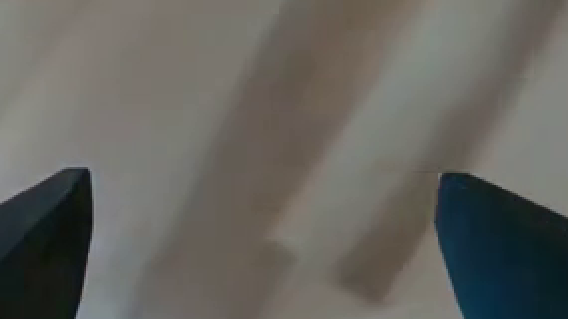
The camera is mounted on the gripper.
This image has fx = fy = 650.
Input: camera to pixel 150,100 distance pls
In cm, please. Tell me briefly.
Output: 23.8 cm.
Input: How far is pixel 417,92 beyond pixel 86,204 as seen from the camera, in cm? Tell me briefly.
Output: By about 13.8 cm.
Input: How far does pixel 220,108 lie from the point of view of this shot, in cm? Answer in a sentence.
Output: I'd say 23.7 cm.
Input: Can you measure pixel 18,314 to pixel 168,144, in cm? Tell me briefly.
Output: ~16.4 cm
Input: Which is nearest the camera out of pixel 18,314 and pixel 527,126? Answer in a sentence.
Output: That would be pixel 18,314.
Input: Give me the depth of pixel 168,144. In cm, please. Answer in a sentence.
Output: The camera is 23.6 cm from pixel 168,144.
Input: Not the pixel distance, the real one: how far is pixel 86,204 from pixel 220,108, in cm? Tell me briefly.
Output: Around 14.0 cm.
